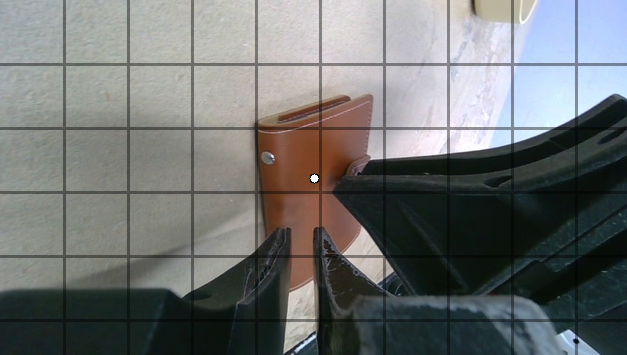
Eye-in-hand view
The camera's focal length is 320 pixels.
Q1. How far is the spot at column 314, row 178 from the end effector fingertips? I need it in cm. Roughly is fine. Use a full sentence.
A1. Right now, the spot at column 314, row 178 is 3 centimetres from the gripper tips.

